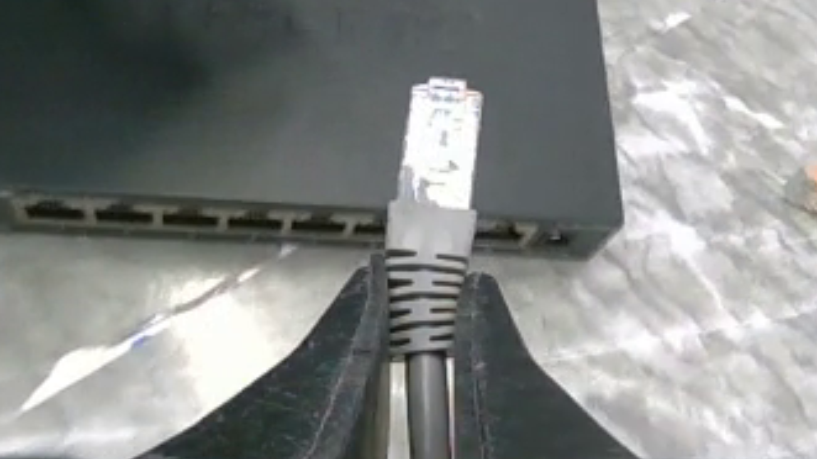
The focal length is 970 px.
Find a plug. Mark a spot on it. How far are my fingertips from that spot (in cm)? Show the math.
Where the fingertips would meet: pixel (422, 295), depth: about 14.9 cm
Plug: pixel (435, 144), depth: about 14.8 cm
Ahead = object depth - fingertip depth = 14.8 - 14.9 = -0.1 cm
Right of the fingertips: about 0.2 cm
Down from the fingertips: about -2.3 cm
Straight-line distance = sqrt(ahead^2 + right^2 + down^2) = sqrt((-0.1)^2 + 0.2^2 + (-2.3)^2) = 2.3 cm
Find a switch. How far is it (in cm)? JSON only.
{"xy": [267, 6], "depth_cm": 23.6}
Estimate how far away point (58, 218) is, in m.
0.216
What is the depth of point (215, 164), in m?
0.216
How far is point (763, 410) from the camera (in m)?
0.248
